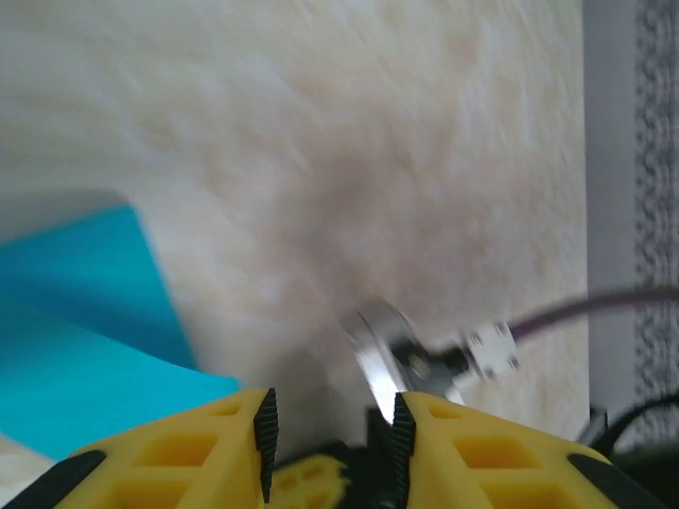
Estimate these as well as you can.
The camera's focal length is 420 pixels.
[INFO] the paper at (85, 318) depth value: 5.5 inches
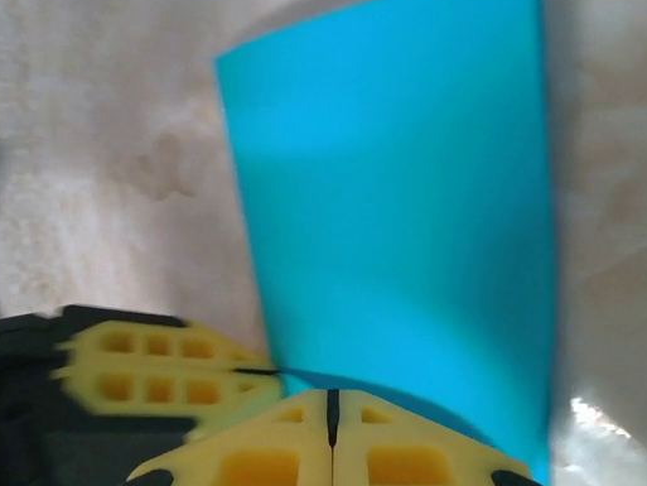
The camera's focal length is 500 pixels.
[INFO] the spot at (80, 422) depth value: 4.8 inches
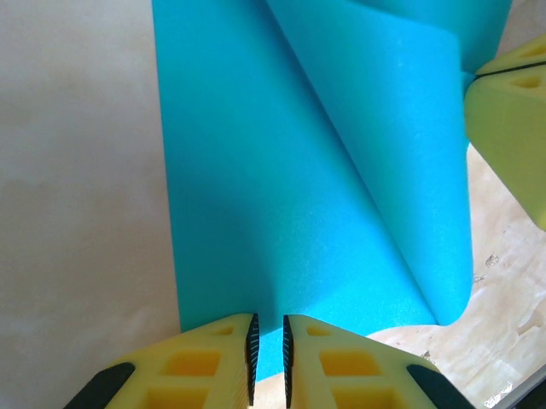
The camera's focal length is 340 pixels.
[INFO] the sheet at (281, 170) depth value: 3.1 inches
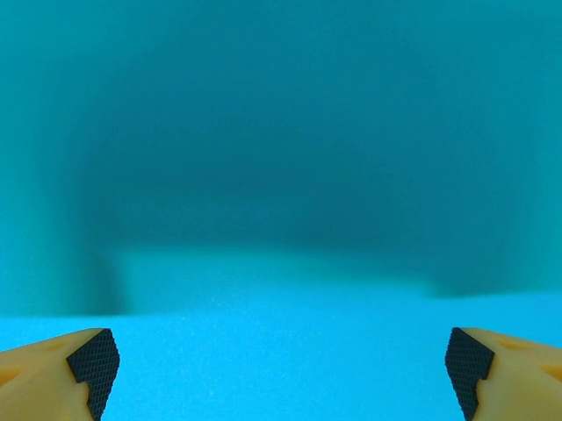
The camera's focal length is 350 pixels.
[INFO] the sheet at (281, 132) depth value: 3.6 inches
